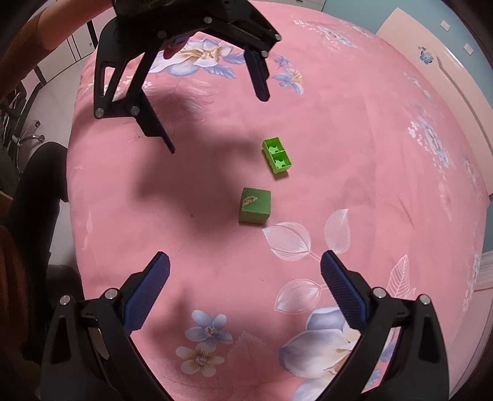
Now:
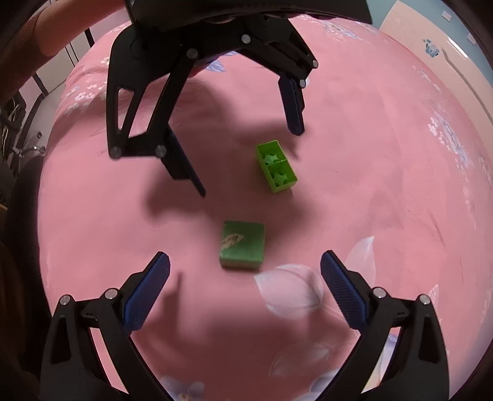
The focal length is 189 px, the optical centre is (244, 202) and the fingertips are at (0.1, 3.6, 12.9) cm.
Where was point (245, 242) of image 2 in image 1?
[258, 201]
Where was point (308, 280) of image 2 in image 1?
[300, 234]
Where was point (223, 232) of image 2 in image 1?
[243, 195]
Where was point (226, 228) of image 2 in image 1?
[245, 192]
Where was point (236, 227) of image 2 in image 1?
[252, 192]
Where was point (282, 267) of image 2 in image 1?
[281, 224]
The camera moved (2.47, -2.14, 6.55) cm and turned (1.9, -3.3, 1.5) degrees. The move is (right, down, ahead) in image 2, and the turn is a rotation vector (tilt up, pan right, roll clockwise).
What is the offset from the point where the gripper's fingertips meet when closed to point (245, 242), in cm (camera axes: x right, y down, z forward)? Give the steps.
In image 1: (258, 201)
Lens distortion: small
Corrected for the turn = (258, 201) rotated by (-1.9, 3.3, -1.5) degrees = (269, 207)
Disparity in y = 207 - 242 = -35 px
Pixels from centre = 207 - 202 = 5 px
Depth = (focal length * move down - pixels from centre * move ahead) / disparity = (189 * (-2.14) - 5 * 6.55) / (-35) = (-404.46 - 32.75) / (-35) = -437.21 / (-35) = 12.5 cm
Right of the camera = (x - centre x) * depth / focal length = (245 - 244) * 12.5 / 189 = 0.1 cm
Down from the camera = (y - centre y) * depth / focal length = (242 - 202) * 12.5 / 189 = 2.6 cm
Offset = (right, down, depth) - fingertips = (0.1, 2.6, 12.5) - (0.1, 3.6, 12.9) = (0.0, -1.0, -0.4) cm
Between the fingers? maybe
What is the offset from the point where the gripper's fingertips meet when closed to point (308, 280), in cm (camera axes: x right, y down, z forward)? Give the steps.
In image 1: (300, 234)
Lens distortion: too large to triangulate
Estimated depth ≈ 13.6 cm
Right of the camera ≈ 5.1 cm
Down from the camera ≈ 6.2 cm
Offset = (right, down, depth) - fingertips = (5.1, 6.2, 13.6) - (0.1, 3.6, 12.9) = (5.0, 2.6, 0.7) cm
Between the fingers? no
